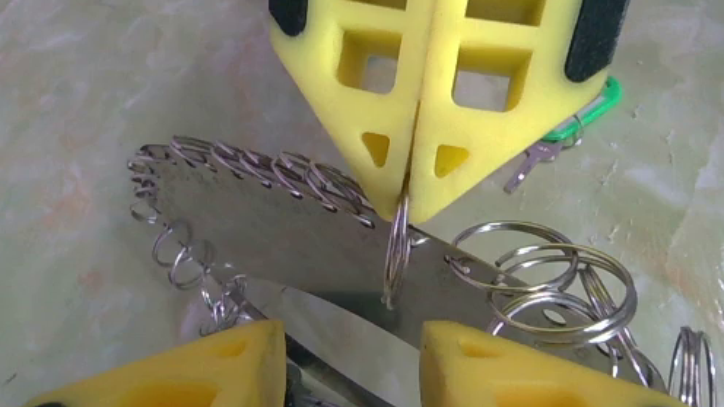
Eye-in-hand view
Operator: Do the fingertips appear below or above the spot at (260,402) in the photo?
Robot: The fingertips appear above the spot at (260,402) in the photo.
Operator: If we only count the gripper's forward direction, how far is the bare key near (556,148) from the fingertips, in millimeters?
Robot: About 146 millimeters along the axis.
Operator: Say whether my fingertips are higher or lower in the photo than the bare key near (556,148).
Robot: In the photo, the fingertips appear lower than the bare key near (556,148).
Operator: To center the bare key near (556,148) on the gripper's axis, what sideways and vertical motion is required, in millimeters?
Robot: The gripper should go 88 millimeters to the right and 53 millimeters down.
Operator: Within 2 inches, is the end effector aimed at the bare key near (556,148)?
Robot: Nope.
